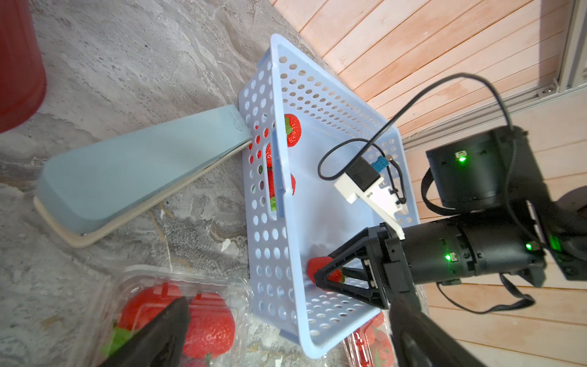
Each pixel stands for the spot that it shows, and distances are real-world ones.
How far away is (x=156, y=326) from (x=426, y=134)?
852 millimetres

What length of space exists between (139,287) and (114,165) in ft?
0.300

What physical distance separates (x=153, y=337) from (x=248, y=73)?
27.4cm

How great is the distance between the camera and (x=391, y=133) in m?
0.401

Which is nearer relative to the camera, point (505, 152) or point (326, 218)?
point (505, 152)

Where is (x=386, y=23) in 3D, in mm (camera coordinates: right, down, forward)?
(194, -303, 405)

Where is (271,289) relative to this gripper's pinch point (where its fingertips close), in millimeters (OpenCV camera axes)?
(-15, 32, 83)

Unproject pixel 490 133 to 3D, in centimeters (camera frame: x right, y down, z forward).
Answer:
(15.5, -3.9, 15.7)

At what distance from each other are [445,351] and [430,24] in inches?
21.51

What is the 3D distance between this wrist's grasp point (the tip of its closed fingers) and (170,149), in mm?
108

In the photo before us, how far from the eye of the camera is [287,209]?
154mm

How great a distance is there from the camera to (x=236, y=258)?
0.669 feet

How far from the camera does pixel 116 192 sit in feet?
0.332

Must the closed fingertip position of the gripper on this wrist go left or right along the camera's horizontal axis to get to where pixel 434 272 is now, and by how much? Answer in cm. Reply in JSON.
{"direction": "right", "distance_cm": 13.0}

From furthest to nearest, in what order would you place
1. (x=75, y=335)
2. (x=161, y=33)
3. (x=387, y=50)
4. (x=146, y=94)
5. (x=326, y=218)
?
(x=387, y=50) > (x=326, y=218) > (x=161, y=33) > (x=146, y=94) > (x=75, y=335)

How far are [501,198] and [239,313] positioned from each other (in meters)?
0.238

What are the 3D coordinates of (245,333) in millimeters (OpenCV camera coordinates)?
(-40, 129, 194)

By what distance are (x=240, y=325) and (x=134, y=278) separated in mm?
99

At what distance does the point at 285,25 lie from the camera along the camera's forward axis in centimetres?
35.5

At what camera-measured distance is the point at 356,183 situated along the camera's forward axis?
0.695 ft

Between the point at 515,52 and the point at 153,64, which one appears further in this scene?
the point at 515,52

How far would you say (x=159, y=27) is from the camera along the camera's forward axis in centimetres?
20.0

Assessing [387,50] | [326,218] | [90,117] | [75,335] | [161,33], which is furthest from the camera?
[387,50]

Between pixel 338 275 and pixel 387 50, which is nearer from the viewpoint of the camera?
pixel 338 275

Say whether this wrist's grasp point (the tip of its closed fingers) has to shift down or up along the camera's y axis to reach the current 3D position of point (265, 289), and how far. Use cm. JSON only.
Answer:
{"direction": "down", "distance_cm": 3.3}

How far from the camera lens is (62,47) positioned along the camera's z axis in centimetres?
14.7

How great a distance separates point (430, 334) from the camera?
69 mm
